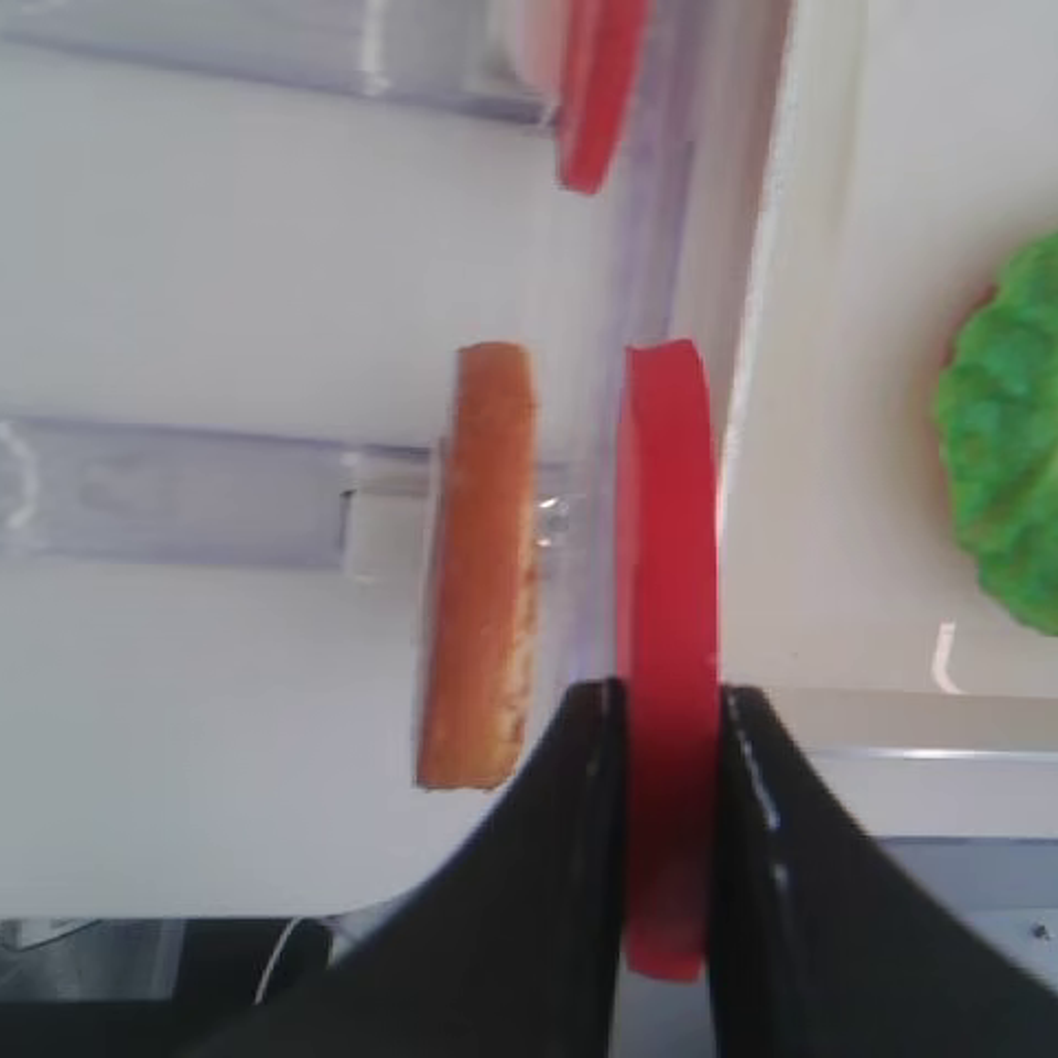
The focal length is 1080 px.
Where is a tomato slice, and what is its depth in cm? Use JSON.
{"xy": [668, 664], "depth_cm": 10.0}
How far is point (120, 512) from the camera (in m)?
0.266
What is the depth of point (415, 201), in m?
0.270
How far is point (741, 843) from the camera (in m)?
0.087
